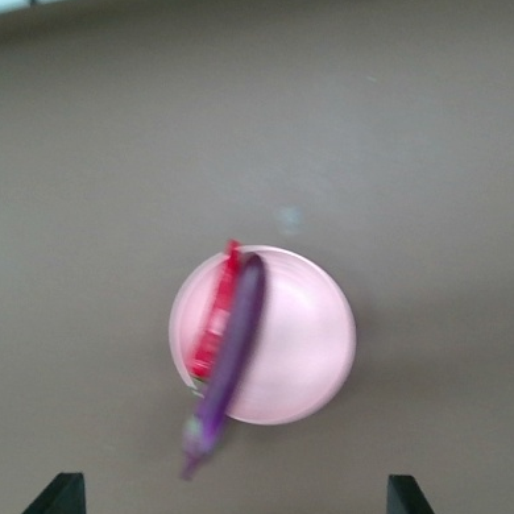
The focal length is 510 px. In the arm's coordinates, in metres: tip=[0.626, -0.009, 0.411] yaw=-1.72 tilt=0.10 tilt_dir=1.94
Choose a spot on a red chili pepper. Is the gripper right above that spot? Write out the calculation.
Red chili pepper: at (203, 356)
Spot straight below the gripper: (294, 297)
Offset right in the picture ≈ -0.099 m
Offset up in the picture ≈ -0.061 m
Picture right, in the arm's axes = (cos(yaw), sin(yaw)) = (cos(-1.72), sin(-1.72)) = (-0.149, -0.989)
Picture up, in the arm's axes = (-sin(yaw), cos(yaw)) = (0.989, -0.149)
Move = offset right × picture right + offset up × picture up = -0.099 × (-0.149, -0.989) + (-0.061) × (0.989, -0.149) = (-0.046, 0.107) m
Goal = tip + move = (0.626, -0.009) + (-0.046, 0.107) = (0.580, 0.098) m
Length of the move = √((-0.046)² + 0.107²) = 0.116 m
Lined up (within 0.02 m)? 0.116 ≥ 0.02, so no
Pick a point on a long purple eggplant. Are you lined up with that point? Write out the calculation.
Long purple eggplant: at (203, 428)
Spot straight below the gripper: (294, 297)
Offset right in the picture ≈ -0.093 m
Offset up in the picture ≈ -0.129 m
Picture right, in the arm's axes = (cos(yaw), sin(yaw)) = (cos(-1.72), sin(-1.72)) = (-0.149, -0.989)
Picture up, in the arm's axes = (-sin(yaw), cos(yaw)) = (0.989, -0.149)
Move = offset right × picture right + offset up × picture up = -0.093 × (-0.149, -0.989) + (-0.129) × (0.989, -0.149) = (-0.114, 0.111) m
Goal = tip + move = (0.626, -0.009) + (-0.114, 0.111) = (0.512, 0.102) m
Length of the move = √((-0.114)² + 0.111²) = 0.159 m
Lined up (within 0.02 m)? 0.159 ≥ 0.02, so no
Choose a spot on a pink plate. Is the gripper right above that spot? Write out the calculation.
Pink plate: at (302, 359)
Spot straight below the gripper: (294, 297)
Offset right in the picture ≈ 0.008 m
Offset up in the picture ≈ -0.070 m
Picture right, in the arm's axes = (cos(yaw), sin(yaw)) = (cos(-1.72), sin(-1.72)) = (-0.149, -0.989)
Picture up, in the arm's axes = (-sin(yaw), cos(yaw)) = (0.989, -0.149)
Move = offset right × picture right + offset up × picture up = 0.008 × (-0.149, -0.989) + (-0.070) × (0.989, -0.149) = (-0.070, 0.003) m
Goal = tip + move = (0.626, -0.009) + (-0.070, 0.003) = (0.556, -0.006) m
Length of the move = √((-0.070)² + 0.003²) = 0.070 m
Lined up (within 0.02 m)? 0.070 ≥ 0.02, so no
